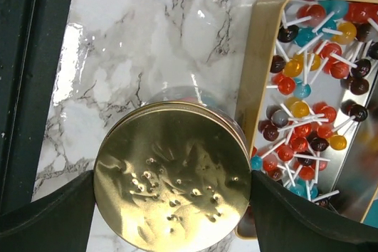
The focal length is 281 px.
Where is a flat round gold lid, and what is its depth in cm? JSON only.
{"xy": [171, 175], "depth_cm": 13.7}
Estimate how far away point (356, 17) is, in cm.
20.5
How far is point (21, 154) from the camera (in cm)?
24.4
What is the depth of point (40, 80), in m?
0.216
